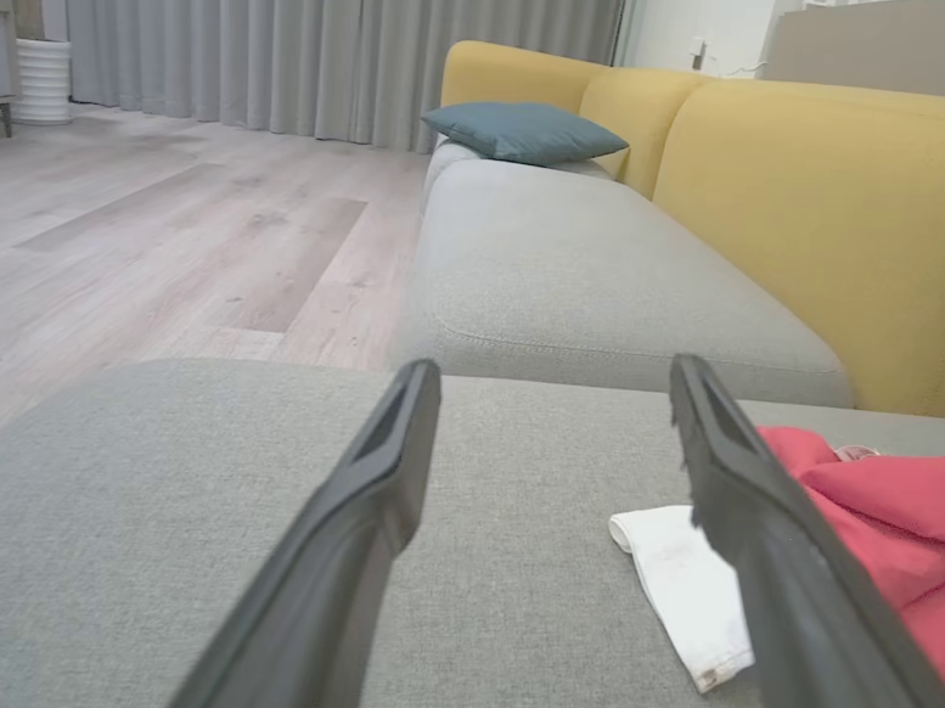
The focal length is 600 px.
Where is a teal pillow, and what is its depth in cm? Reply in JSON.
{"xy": [516, 131], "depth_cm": 165.5}
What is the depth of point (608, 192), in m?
1.44
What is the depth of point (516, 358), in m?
0.64
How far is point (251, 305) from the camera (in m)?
1.33
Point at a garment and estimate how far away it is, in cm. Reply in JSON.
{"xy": [943, 518], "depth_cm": 23.8}
